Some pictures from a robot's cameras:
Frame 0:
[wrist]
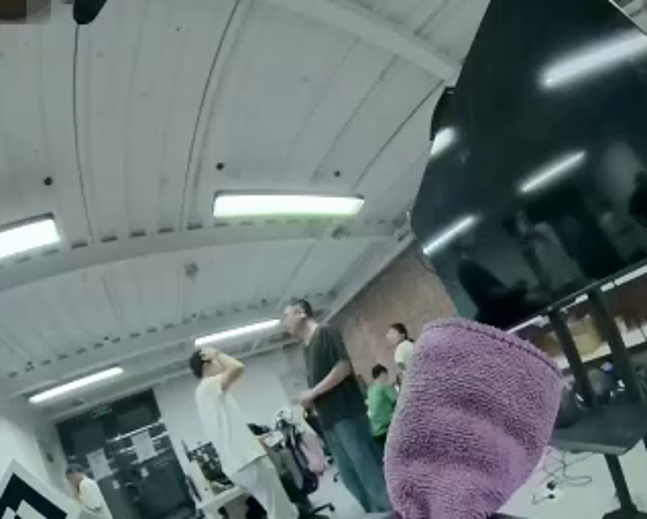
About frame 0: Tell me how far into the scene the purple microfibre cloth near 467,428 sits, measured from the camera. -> It's roughly 0.08m from the lens.
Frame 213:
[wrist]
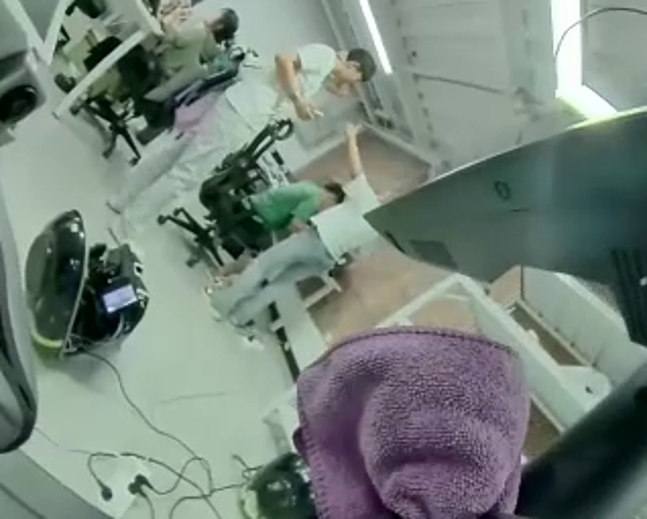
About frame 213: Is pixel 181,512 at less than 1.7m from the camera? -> Yes
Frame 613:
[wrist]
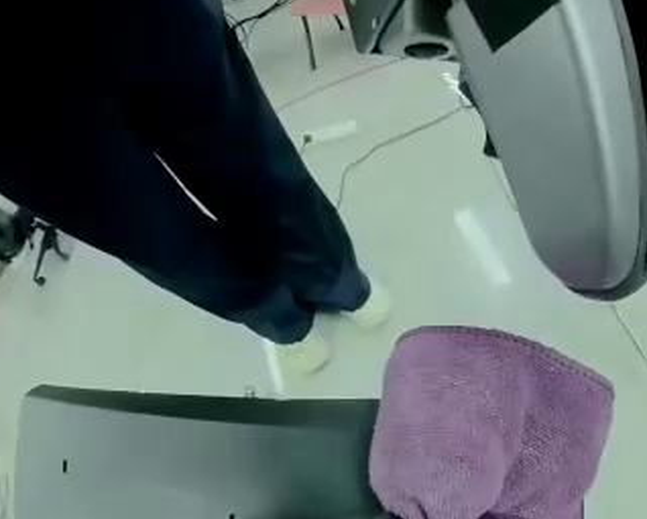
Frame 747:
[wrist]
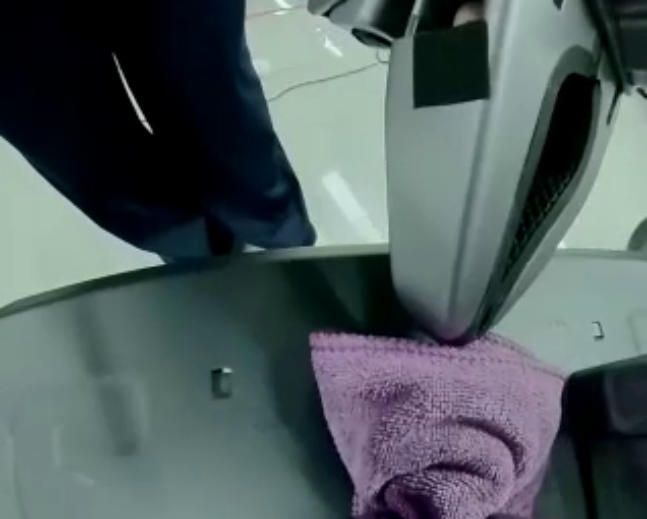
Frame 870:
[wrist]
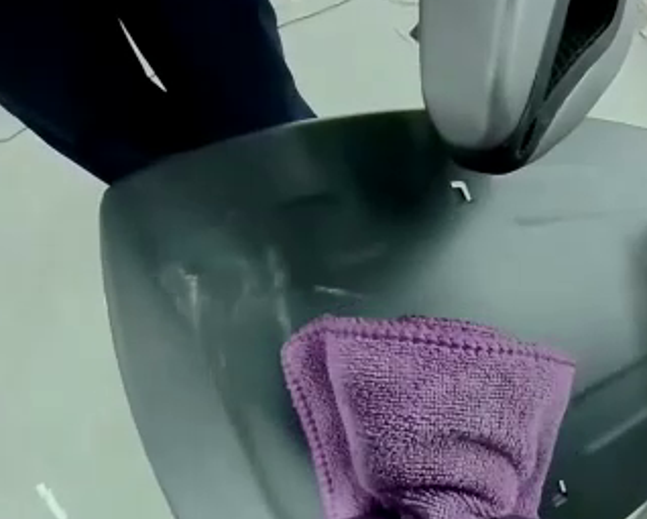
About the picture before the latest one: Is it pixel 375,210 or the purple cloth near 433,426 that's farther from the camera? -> Pixel 375,210 is further away.
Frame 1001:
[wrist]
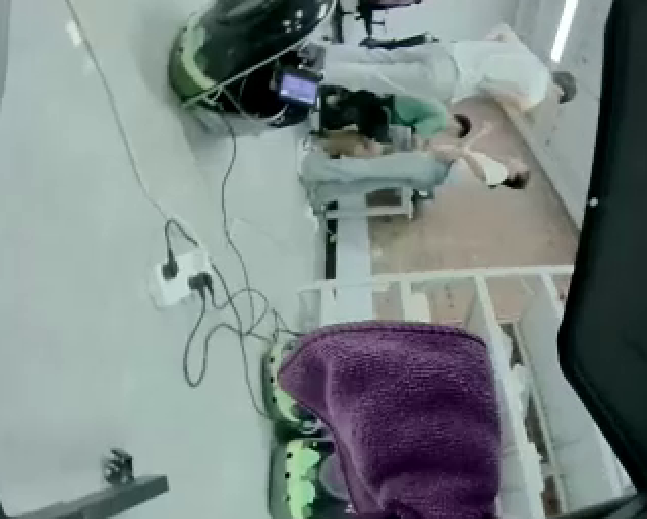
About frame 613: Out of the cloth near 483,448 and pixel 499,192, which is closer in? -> Going with the cloth near 483,448.
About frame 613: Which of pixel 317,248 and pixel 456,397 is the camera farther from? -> It's pixel 317,248.
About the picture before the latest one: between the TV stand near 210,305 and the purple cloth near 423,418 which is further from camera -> The TV stand is farther.
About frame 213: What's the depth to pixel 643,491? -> Its depth is about 0.05m.
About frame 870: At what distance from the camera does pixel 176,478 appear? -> That's 0.10m.
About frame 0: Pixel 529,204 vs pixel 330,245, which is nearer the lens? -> Looks like pixel 529,204.
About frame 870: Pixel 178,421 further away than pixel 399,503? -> Yes
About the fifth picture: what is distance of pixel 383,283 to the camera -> It's 0.11m away.
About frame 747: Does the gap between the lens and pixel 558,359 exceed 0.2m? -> No
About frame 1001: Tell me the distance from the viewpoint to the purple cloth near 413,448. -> Somewhere near 0.08m.
